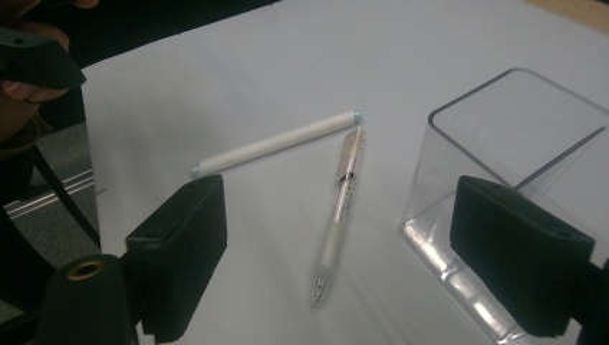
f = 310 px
Input: Along the viewing direction, how far away is the spot at pixel (x=412, y=26)? Tell me briefly.
Output: Around 361 millimeters.
Input: Along the viewing direction, how far away is the spot at pixel (x=537, y=160)? Tell me briefly.
Output: Around 152 millimeters.
Input: Along the viewing direction, how far away is the spot at pixel (x=135, y=86)? Tell me briefly.
Output: Around 338 millimeters.
Input: Along the viewing direction, how far away is the spot at pixel (x=558, y=125)? Tell me briefly.
Output: Around 140 millimeters.
Input: Along the viewing direction, how far away is the spot at pixel (x=565, y=203)? Tell me briefly.
Output: Around 212 millimeters.
Input: Along the viewing direction, how far away is the spot at pixel (x=497, y=29)? Tell me briefly.
Output: Around 342 millimeters.
Input: In the actual world, the spot at pixel (x=497, y=29) is how far from the spot at pixel (x=412, y=26)? Tell me briefly.
Output: Somewhere around 90 millimeters.
Input: Work out how far the spot at pixel (x=473, y=189) is from the camera's viewpoint. Tell me briefly.
Output: It's about 87 millimeters away.
